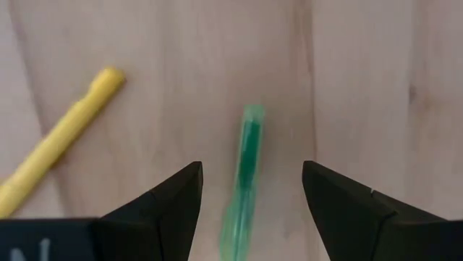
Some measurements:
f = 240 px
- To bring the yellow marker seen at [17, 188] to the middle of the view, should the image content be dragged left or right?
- Right.
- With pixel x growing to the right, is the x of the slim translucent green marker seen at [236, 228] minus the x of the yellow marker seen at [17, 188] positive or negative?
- Positive.
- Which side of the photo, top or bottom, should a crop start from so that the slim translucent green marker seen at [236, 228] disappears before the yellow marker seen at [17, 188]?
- Bottom.
